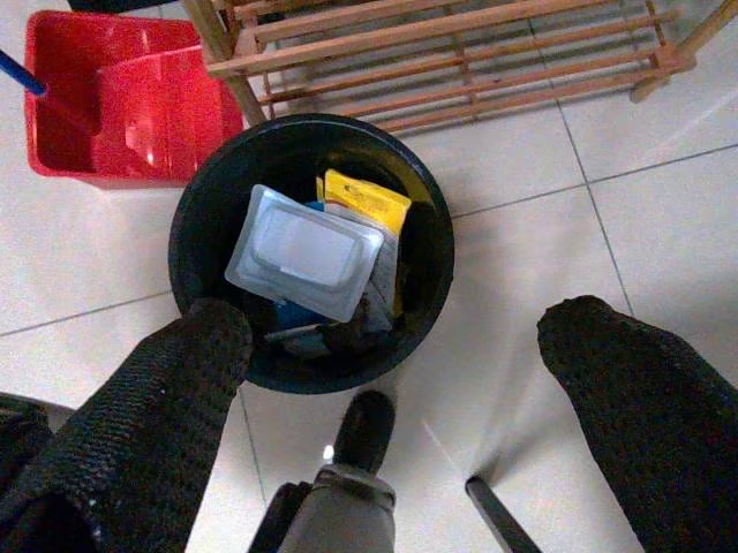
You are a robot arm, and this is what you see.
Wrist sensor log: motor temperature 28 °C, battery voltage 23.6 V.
<question>Say how far the yellow packet at column 362, row 202 is from the point at column 243, row 205. (in cm) Round it. Digits only.</question>
<answer>14</answer>
<question>Give me the range from the camera to the point at column 687, row 212. (in cm) Round it. Digits only.</question>
<answer>66</answer>
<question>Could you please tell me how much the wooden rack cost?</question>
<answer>I'm sorry, but the photo can't show what the rack cost.</answer>
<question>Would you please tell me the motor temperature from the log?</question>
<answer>28 °C</answer>
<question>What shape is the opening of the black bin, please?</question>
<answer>Round</answer>
<question>distance camera the yellow packet at column 362, row 202
(in cm) Round it. Digits only.</question>
<answer>54</answer>
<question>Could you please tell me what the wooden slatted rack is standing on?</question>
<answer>The tiled floor</answer>
